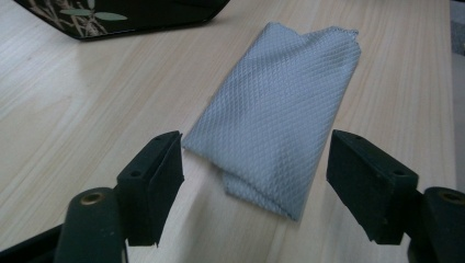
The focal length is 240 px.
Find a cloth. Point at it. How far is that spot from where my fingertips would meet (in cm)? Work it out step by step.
Where the fingertips would meet: pixel (252, 147), depth ≈ 11.4 cm
Cloth: pixel (280, 115), depth ≈ 14.3 cm
Ahead = object depth − fingertip depth = 14.3 − 11.4 = 2.9 cm
Right of the fingertips ≈ 1.9 cm
Down from the fingertips ≈ -1.7 cm
Distance = √(ahead² + right² + down²) = √(2.9² + 1.9² + (-1.7)²) = 3.9 cm
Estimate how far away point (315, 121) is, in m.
0.147
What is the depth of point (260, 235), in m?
0.120
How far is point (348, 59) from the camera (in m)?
0.173
